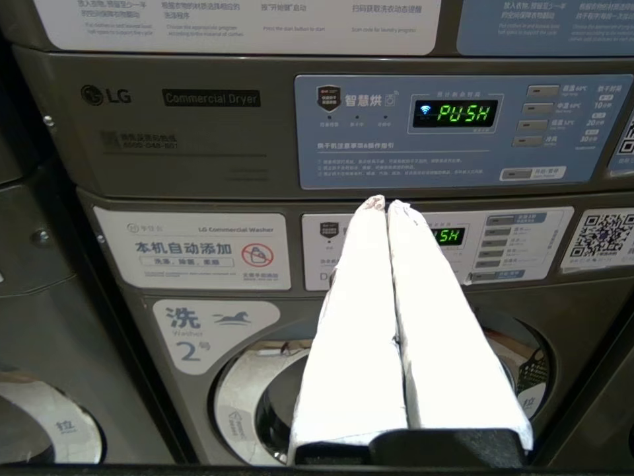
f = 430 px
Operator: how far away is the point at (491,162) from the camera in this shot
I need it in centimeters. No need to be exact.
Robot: About 39 centimeters.
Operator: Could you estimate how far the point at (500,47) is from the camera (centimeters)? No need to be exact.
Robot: About 33 centimeters.
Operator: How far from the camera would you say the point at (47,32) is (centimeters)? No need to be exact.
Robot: About 33 centimeters.
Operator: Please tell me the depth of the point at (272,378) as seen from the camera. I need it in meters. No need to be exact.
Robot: About 0.62 meters.
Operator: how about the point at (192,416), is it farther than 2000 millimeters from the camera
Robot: No.
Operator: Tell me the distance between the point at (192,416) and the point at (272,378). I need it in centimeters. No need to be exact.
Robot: About 17 centimeters.
